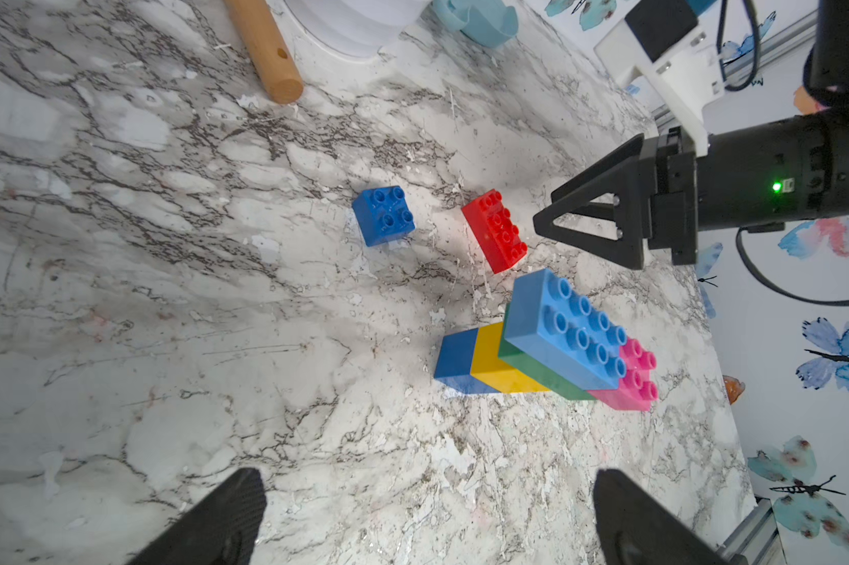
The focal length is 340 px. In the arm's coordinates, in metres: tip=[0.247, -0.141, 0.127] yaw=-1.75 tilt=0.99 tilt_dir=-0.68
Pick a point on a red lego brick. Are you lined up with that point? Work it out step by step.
Red lego brick: at (495, 231)
Spot straight below the gripper: (297, 453)
Error right in the image: about 0.141 m
Error up in the image: about 0.161 m
Image right, in the arm's axes = (cos(yaw), sin(yaw)) = (cos(-1.75), sin(-1.75)) = (-0.178, -0.984)
Image up, in the arm's axes = (-sin(yaw), cos(yaw)) = (0.984, -0.178)
Move = error right * image right + error up * image up = 0.141 * (-0.178, -0.984) + 0.161 * (0.984, -0.178) = (0.133, -0.167) m
Target = tip + move = (0.247, -0.141) + (0.133, -0.167) = (0.380, -0.308) m
Length of the move = sqrt(0.133^2 + (-0.167)^2) = 0.213 m
Lined up (within 0.02 m)? 0.213 >= 0.02, so no
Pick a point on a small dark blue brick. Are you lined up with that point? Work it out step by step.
Small dark blue brick: at (383, 216)
Spot straight below the gripper: (297, 453)
Error right in the image: about 0.031 m
Error up in the image: about 0.134 m
Image right, in the arm's axes = (cos(yaw), sin(yaw)) = (cos(-1.75), sin(-1.75)) = (-0.178, -0.984)
Image up, in the arm's axes = (-sin(yaw), cos(yaw)) = (0.984, -0.178)
Move = error right * image right + error up * image up = 0.031 * (-0.178, -0.984) + 0.134 * (0.984, -0.178) = (0.126, -0.054) m
Target = tip + move = (0.247, -0.141) + (0.126, -0.054) = (0.373, -0.195) m
Length of the move = sqrt(0.126^2 + (-0.054)^2) = 0.137 m
Lined up (within 0.02 m)? 0.137 >= 0.02, so no
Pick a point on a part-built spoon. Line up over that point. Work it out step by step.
Part-built spoon: at (562, 341)
Spot straight below the gripper: (297, 453)
Error right in the image: about 0.076 m
Error up in the image: about 0.046 m
Image right, in the arm's axes = (cos(yaw), sin(yaw)) = (cos(-1.75), sin(-1.75)) = (-0.178, -0.984)
Image up, in the arm's axes = (-sin(yaw), cos(yaw)) = (0.984, -0.178)
Move = error right * image right + error up * image up = 0.076 * (-0.178, -0.984) + 0.046 * (0.984, -0.178) = (0.032, -0.083) m
Target = tip + move = (0.247, -0.141) + (0.032, -0.083) = (0.279, -0.224) m
Length of the move = sqrt(0.032^2 + (-0.083)^2) = 0.089 m
Lined up before moving (within 0.02 m)? 0.089 >= 0.02, so no
